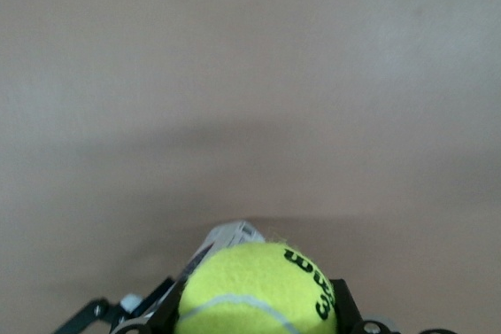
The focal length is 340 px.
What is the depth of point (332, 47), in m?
0.370
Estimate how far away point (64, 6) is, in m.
0.378
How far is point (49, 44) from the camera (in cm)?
38.7
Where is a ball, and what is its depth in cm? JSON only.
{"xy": [257, 313], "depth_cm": 11.9}
